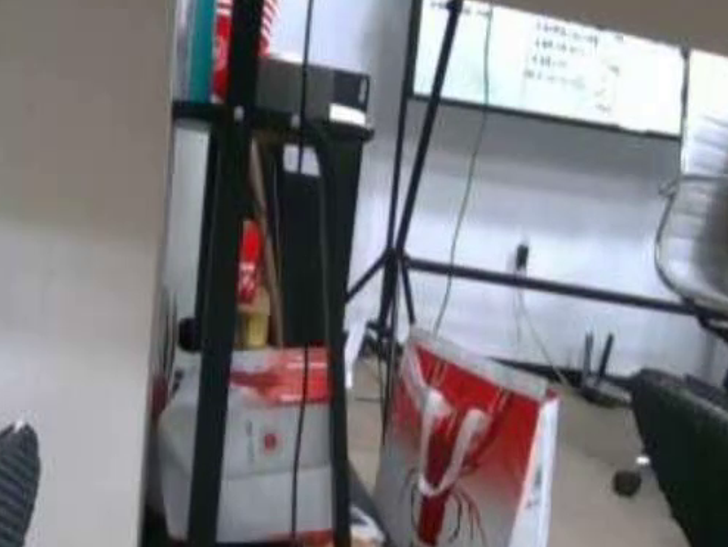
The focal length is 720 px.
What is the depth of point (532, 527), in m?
1.224
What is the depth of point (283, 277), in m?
2.827
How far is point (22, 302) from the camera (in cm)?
77.2
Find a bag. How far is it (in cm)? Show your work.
Position in the image: (469, 444)
Edges: (380, 459), (549, 491)
Size in the image = √((549 - 380)² + (491 - 459)²) = 172 px
Real size ≈ 29.8 cm
Distance = focal length × real size / size in the image = 720 × 29.8 / 172 = 124.7 cm
